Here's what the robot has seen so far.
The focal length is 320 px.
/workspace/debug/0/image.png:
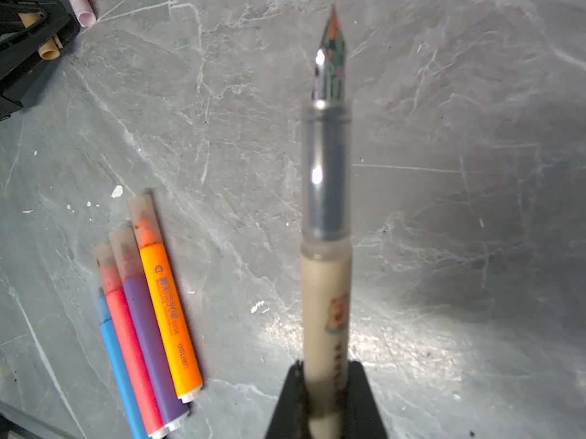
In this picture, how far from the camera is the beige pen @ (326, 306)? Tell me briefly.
Roughly 0.073m.
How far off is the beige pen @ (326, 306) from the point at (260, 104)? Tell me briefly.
approx 0.157m
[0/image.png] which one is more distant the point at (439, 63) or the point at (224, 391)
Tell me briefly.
The point at (224, 391) is the farther one.
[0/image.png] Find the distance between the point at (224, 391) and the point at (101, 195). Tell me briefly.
Looks like 0.175m.
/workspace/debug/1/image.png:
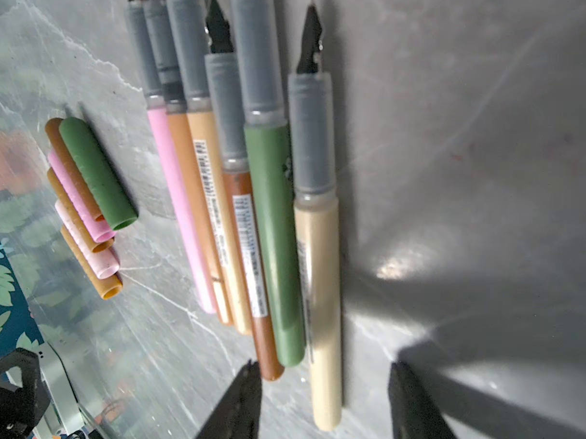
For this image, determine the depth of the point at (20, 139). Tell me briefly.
0.280m or so.
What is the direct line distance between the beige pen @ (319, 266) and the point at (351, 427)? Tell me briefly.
0.069m or so.
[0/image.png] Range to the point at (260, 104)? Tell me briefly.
0.201m, roughly.
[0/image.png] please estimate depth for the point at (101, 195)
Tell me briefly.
The depth is 0.277m.
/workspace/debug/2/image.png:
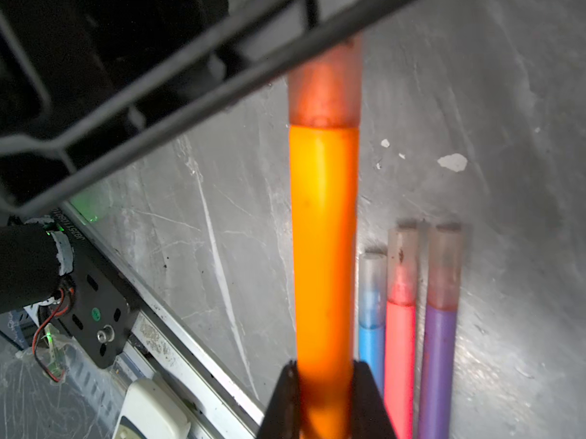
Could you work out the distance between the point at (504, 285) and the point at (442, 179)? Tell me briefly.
Roughly 0.057m.
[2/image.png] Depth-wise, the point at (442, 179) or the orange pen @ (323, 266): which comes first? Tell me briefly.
The orange pen @ (323, 266) sits closer.
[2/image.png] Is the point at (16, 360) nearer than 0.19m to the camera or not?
nope
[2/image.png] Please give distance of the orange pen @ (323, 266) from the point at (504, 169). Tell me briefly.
About 0.124m, straight-line.
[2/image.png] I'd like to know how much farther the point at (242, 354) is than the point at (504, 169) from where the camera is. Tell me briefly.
The gap is 0.089m.
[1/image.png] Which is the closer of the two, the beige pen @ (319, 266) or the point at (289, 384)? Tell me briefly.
The beige pen @ (319, 266), by the look of it.
